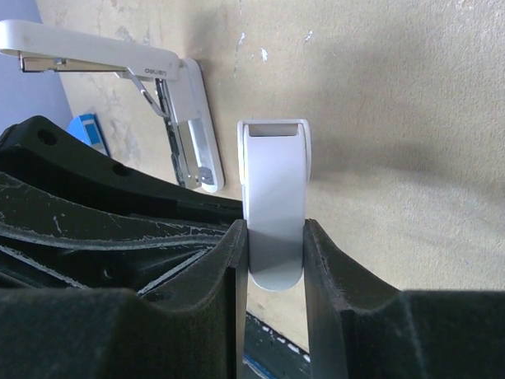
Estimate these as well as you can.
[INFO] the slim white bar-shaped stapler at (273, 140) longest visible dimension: 2.6 inches
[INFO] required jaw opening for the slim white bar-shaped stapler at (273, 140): 0.9 inches
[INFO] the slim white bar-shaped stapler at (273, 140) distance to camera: 5.0 inches
